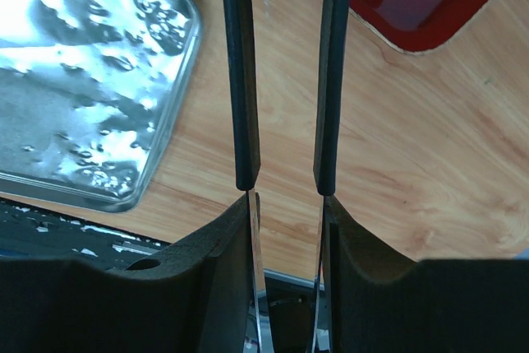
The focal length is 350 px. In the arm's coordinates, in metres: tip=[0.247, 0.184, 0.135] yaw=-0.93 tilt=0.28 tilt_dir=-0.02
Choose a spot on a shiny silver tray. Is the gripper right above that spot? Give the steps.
Shiny silver tray: pixel (80, 28)
Spot straight below the gripper: (266, 79)
Gap right in the picture: about -0.104 m
Gap up in the picture: about 0.043 m
Picture right, in the arm's axes = (cos(yaw), sin(yaw)) = (cos(-0.93), sin(-0.93)) = (0.598, -0.802)
Picture up, in the arm's axes = (-sin(yaw), cos(yaw)) = (0.802, 0.598)
Move = gap right * picture right + gap up * picture up = -0.104 * (0.598, -0.802) + 0.043 * (0.802, 0.598) = (-0.028, 0.109) m
Goal = tip + move = (0.247, 0.184) + (-0.028, 0.109) = (0.219, 0.293) m
Distance to move = sqrt((-0.028)^2 + 0.109^2) = 0.113 m
Lined up (within 0.02 m)? 0.113 >= 0.02, so no
